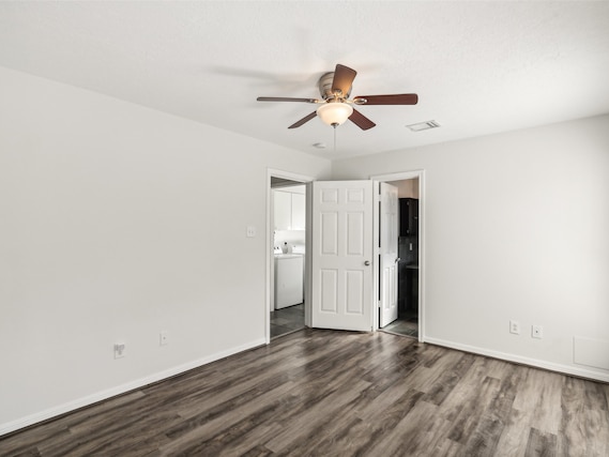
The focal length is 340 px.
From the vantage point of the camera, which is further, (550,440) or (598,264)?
(598,264)

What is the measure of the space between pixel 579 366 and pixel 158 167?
4213 millimetres

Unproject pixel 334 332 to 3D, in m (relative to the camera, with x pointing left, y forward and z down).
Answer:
(-0.39, 4.35, 1.35)

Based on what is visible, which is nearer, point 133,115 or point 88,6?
point 88,6

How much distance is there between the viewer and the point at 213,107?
2.89m

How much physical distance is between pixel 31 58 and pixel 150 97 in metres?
0.75

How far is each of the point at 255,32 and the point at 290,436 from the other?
2.43 metres

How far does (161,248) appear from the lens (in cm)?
301

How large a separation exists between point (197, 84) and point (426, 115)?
1.94 m

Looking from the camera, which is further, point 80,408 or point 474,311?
point 474,311

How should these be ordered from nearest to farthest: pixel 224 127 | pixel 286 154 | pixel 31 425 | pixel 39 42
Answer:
pixel 39 42
pixel 31 425
pixel 224 127
pixel 286 154

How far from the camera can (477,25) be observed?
170 cm

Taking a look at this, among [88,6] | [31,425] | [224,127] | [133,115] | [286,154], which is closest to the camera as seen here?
[88,6]

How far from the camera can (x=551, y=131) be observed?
3153mm

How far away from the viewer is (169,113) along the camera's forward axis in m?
3.06

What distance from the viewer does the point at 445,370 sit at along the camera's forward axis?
124 inches

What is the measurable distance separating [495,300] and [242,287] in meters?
2.69

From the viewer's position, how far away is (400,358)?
3464 millimetres

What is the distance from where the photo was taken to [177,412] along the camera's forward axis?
8.14 feet

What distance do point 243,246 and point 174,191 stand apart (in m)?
0.96

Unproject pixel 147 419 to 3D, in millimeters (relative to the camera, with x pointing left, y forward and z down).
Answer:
(1107, 2397, 1344)

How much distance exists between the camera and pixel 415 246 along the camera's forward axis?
5941 millimetres

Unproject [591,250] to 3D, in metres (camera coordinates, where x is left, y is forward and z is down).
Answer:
(-2.58, 2.95, 0.20)
